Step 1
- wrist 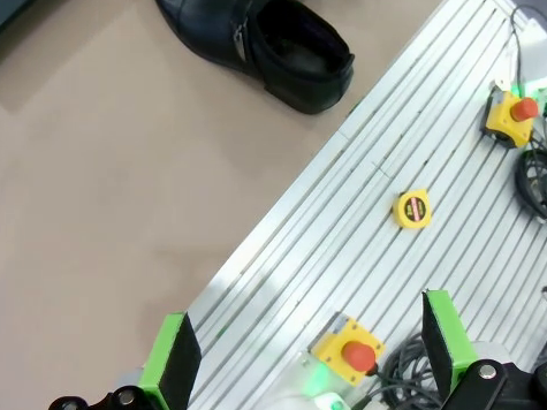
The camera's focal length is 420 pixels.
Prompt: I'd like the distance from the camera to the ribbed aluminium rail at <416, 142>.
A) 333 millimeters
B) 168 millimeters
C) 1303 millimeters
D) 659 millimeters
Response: D)

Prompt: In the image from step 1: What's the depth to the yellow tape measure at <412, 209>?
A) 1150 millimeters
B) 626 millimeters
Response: B)

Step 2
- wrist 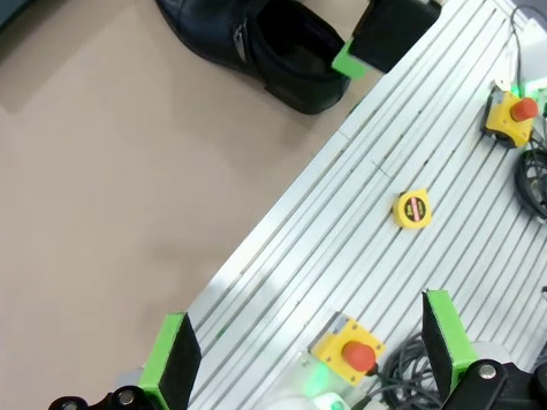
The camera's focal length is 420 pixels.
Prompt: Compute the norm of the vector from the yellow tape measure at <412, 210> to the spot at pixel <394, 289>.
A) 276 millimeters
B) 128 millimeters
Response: B)

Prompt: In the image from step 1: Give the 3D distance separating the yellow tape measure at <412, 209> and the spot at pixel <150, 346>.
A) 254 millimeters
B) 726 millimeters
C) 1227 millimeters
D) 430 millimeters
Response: D)

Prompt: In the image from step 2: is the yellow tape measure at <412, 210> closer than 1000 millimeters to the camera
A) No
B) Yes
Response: B)

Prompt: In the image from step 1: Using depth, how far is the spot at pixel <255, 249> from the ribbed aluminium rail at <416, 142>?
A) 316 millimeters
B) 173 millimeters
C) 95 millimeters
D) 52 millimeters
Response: A)

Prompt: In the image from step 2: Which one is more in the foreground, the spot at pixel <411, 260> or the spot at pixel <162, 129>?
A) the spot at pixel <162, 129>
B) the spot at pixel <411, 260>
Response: A)

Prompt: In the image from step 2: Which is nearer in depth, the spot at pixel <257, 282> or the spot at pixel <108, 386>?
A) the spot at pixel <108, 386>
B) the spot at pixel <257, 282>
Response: A)

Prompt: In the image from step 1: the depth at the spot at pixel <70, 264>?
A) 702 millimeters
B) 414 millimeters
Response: B)

